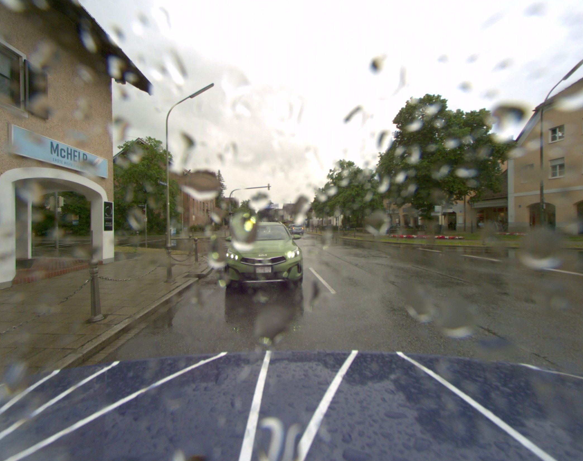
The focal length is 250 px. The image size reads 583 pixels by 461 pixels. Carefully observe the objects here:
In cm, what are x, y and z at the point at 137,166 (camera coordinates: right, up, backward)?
(-1785, 732, -2753)

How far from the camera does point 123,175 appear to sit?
27419 millimetres

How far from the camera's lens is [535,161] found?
25367mm

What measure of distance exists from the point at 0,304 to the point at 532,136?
36.3 meters

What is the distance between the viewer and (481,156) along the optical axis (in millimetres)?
22869

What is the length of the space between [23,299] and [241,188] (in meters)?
29.4

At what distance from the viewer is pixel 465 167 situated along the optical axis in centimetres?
2343

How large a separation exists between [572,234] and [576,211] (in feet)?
24.6

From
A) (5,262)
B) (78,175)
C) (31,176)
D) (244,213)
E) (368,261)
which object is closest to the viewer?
(5,262)

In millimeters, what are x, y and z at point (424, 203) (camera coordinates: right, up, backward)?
(13803, 2838, -28121)

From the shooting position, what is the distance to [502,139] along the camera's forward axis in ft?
76.4

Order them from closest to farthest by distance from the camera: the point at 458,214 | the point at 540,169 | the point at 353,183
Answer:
the point at 540,169, the point at 458,214, the point at 353,183

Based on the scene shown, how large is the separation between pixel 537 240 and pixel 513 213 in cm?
1071

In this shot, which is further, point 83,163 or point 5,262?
point 83,163

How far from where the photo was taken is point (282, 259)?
5411mm

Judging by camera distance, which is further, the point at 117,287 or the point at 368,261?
the point at 368,261

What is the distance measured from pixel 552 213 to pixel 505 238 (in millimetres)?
10397

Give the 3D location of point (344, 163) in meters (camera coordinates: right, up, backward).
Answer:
(10.67, 13.99, -54.01)

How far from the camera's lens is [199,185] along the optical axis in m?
48.5

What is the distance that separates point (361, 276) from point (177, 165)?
4148 centimetres

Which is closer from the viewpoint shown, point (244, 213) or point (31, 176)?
point (31, 176)

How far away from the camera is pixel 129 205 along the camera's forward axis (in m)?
31.1

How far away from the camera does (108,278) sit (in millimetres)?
6563
